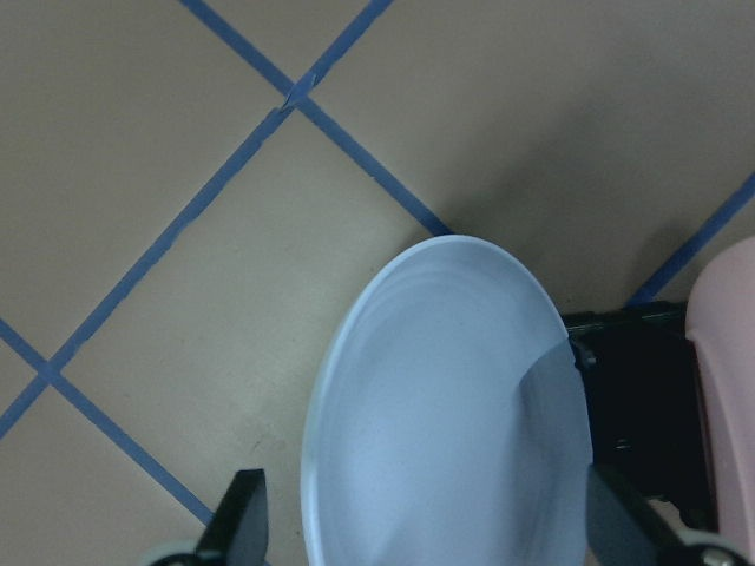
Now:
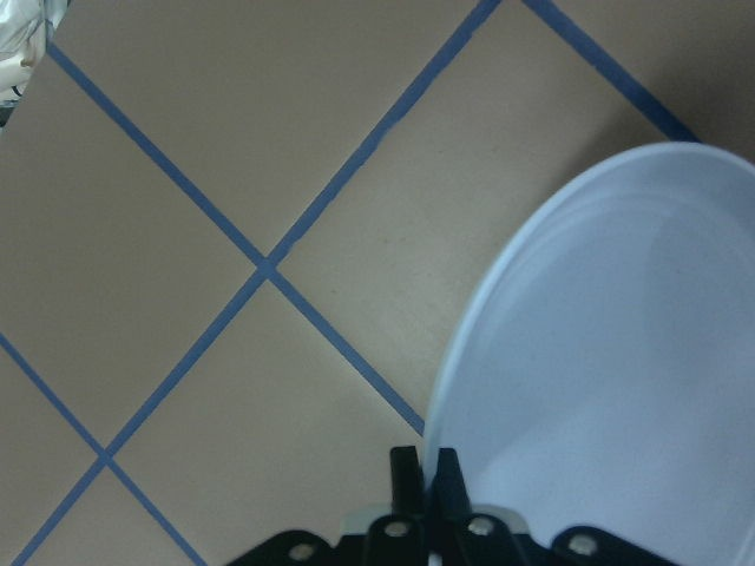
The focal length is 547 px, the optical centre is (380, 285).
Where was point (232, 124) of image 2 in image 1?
[10, 219]
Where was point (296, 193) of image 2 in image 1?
[83, 292]
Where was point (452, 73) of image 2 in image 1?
[244, 177]
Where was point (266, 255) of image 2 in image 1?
[48, 359]
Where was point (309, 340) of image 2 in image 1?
[99, 450]
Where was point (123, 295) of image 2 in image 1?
out of view
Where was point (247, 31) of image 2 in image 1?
[28, 124]
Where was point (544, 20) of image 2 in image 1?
[326, 134]
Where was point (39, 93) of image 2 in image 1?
out of view
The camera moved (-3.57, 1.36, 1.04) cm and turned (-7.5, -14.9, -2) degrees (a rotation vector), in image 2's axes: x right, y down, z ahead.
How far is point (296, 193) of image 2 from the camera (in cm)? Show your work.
Match in image 1: (83, 292)
Lens distortion: small
Corrected for the turn = (83, 292) rotated by (7.5, 14.9, 2) degrees = (247, 215)
Parallax in x = 247 - 296 = -49 px
Pixels from centre = 247 - 380 = -133 px
Depth = (focal length * move right - pixels from centre * move ahead) / parallax = (547 * (-3.57) - (-133) * 1.04) / (-49) = (-1952.79 - (-138.32)) / (-49) = -1814.47 / (-49) = 37.0 cm
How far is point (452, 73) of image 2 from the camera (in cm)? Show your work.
Match in image 1: (244, 177)
Lens distortion: small
Corrected for the turn = (244, 177) rotated by (7.5, 14.9, 2) degrees = (392, 102)
Parallax in x = 392 - 452 = -60 px
Pixels from centre = 392 - 380 = 12 px
Depth = (focal length * move right - pixels from centre * move ahead) / parallax = (547 * (-3.57) - 12 * 1.04) / (-60) = (-1952.79 - 12.48) / (-60) = -1965.27 / (-60) = 32.8 cm
